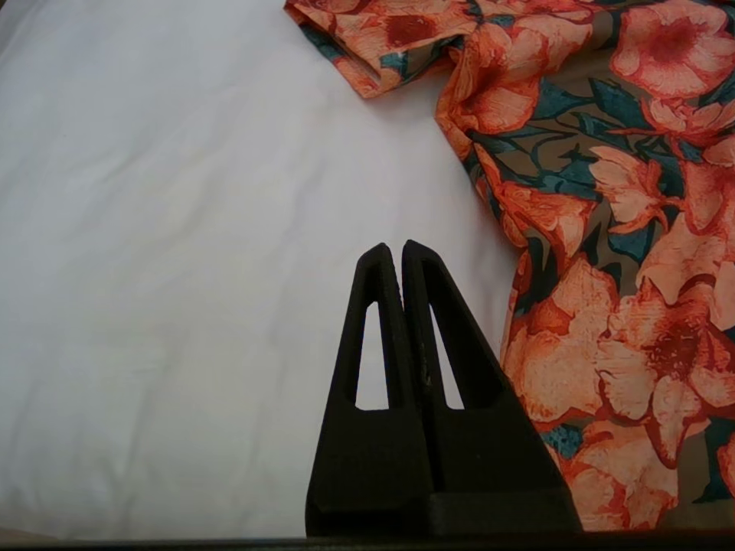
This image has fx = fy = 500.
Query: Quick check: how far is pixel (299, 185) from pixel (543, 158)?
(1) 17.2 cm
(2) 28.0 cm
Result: (1)
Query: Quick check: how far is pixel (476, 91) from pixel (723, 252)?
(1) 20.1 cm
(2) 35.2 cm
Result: (1)
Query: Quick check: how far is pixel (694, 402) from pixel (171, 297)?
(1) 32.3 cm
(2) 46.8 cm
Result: (1)
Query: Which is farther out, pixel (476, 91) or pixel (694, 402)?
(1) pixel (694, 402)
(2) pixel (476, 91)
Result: (2)
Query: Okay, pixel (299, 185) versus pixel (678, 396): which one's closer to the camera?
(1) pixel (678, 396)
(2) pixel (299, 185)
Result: (1)
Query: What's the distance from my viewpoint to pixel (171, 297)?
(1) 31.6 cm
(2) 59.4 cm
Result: (1)
